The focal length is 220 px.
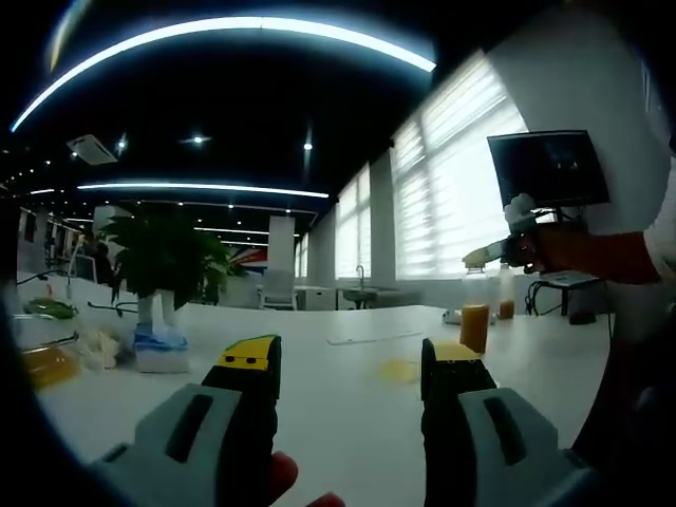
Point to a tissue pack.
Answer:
[158, 352]

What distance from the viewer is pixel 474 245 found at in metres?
1.47

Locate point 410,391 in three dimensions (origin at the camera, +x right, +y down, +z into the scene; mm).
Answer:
(114, 258, 322)

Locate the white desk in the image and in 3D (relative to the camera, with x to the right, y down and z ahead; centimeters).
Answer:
[350, 407], at (0.7, 25.0, 28.0)

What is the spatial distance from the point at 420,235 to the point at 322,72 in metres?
2.03

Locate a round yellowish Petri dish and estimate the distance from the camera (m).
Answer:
(398,371), 0.425 m

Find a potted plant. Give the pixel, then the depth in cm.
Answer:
[161, 264], 33.1 cm

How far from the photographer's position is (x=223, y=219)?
4729 millimetres

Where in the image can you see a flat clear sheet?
(367, 339)

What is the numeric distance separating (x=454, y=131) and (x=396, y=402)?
81.22 inches

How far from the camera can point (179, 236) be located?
391 millimetres

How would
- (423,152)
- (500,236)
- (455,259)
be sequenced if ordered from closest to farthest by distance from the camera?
(500,236)
(455,259)
(423,152)

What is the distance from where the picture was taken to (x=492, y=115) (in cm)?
122.1

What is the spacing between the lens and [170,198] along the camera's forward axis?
142.76 inches

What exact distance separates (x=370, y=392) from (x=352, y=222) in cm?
366.8

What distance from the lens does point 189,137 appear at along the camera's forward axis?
95.36 inches

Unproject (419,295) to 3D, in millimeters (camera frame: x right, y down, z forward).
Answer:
(708, 477, 2017)

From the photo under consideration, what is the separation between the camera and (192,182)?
11.331ft

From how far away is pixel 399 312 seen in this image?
1142mm

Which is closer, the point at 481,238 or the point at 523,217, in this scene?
the point at 523,217

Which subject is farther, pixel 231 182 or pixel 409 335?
pixel 231 182

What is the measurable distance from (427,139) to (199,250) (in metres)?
2.28
